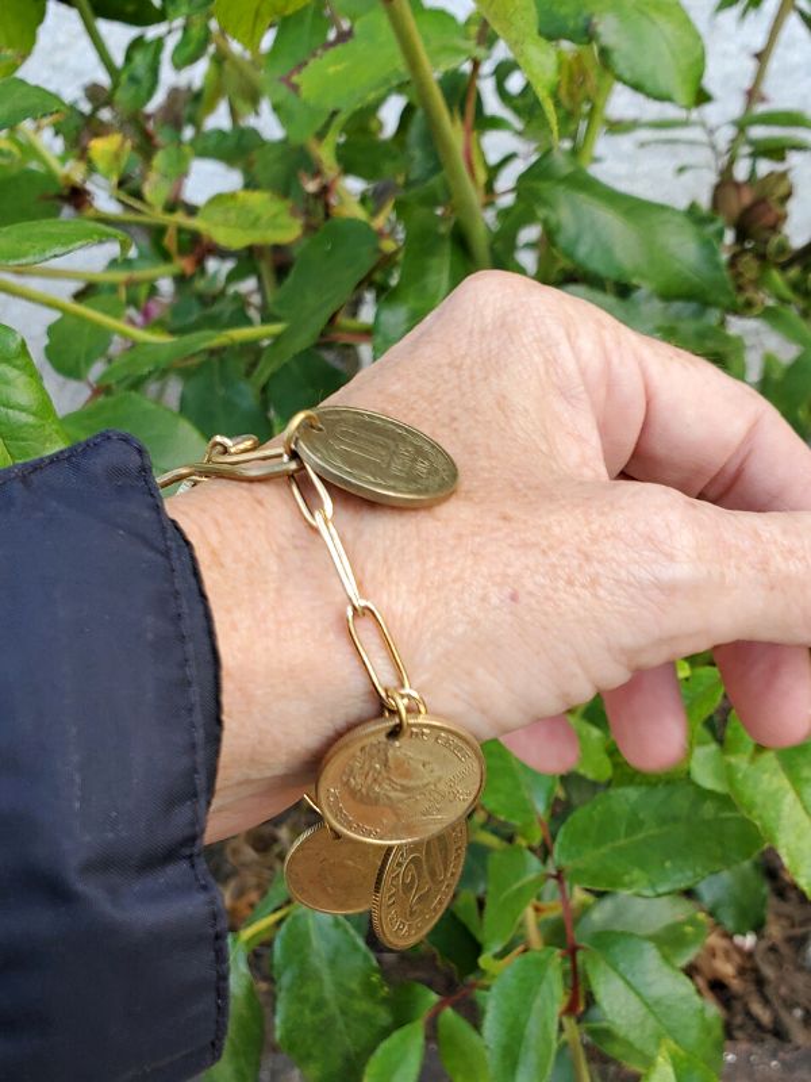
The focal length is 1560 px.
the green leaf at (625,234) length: 1.9in
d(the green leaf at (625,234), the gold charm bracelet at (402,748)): 4.8in
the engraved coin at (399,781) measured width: 1.1in
